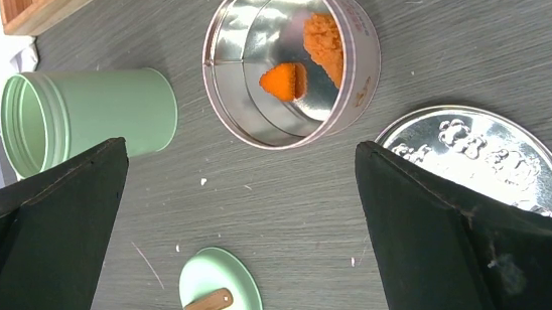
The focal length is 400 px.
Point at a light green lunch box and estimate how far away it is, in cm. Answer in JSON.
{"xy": [90, 121], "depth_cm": 38.1}
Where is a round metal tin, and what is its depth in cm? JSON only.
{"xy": [291, 60], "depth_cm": 36.1}
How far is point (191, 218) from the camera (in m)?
0.472
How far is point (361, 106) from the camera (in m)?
0.311
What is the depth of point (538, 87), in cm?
25.4
